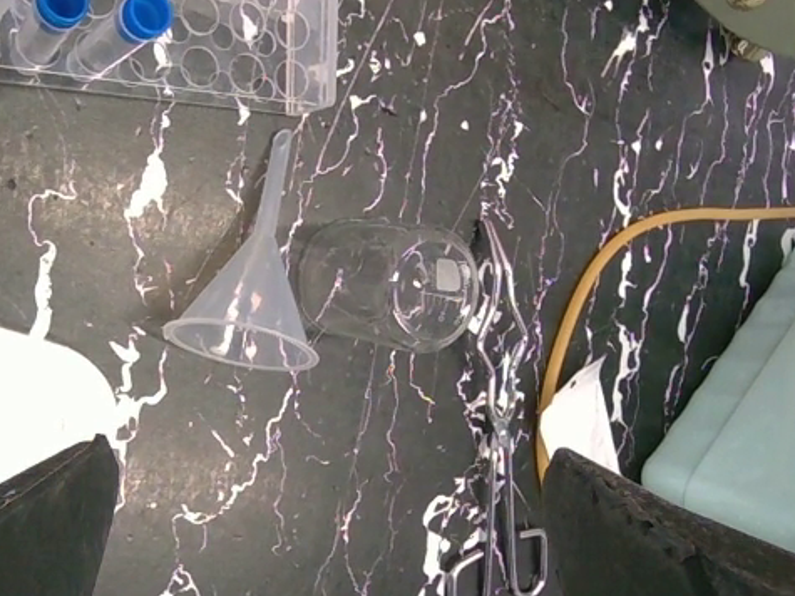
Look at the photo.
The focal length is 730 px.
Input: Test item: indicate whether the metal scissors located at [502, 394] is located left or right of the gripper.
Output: right
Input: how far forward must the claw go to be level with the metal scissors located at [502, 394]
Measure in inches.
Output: 6.9 inches
